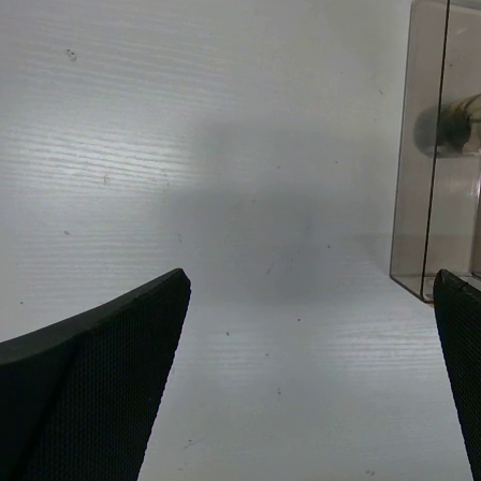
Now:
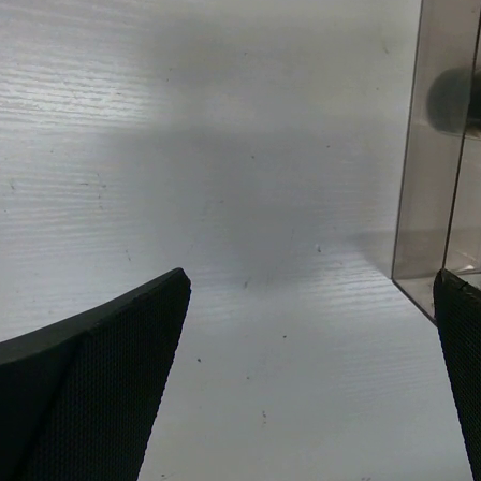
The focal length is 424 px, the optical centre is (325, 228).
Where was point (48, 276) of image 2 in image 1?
[122, 252]
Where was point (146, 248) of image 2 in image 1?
[195, 235]
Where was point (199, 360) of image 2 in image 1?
[227, 334]
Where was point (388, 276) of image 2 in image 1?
[386, 272]
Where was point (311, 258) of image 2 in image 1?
[323, 252]
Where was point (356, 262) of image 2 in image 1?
[360, 259]
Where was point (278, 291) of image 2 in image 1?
[295, 279]
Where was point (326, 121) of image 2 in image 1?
[335, 144]
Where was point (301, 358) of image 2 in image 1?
[313, 341]
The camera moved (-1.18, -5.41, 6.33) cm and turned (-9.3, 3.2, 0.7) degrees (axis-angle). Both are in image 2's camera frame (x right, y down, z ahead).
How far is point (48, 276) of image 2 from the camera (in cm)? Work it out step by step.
Same point in image 1: (122, 252)
Lens distortion: small
Corrected for the turn = (122, 252) rotated by (9.3, -3.2, -0.7) degrees = (91, 185)
Disparity in y = 185 - 276 = -91 px
Pixels from centre = 185 - 228 = -43 px
Depth = (focal length * move down - pixels from centre * move ahead) / disparity = (424 * (-5.41) - (-43) * 6.33) / (-91) = (-2293.84 - (-272.19)) / (-91) = -2021.65 / (-91) = 22.2 cm
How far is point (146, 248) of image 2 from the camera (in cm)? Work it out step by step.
Same point in image 1: (195, 235)
Lens distortion: small
Corrected for the turn = (195, 235) rotated by (9.3, -3.2, -0.7) degrees = (167, 167)
Disparity in y = 167 - 248 = -81 px
Pixels from centre = 167 - 228 = -61 px
Depth = (focal length * move down - pixels from centre * move ahead) / disparity = (424 * (-5.41) - (-61) * 6.33) / (-81) = (-2293.84 - (-386.13)) / (-81) = -1907.71 / (-81) = 23.6 cm
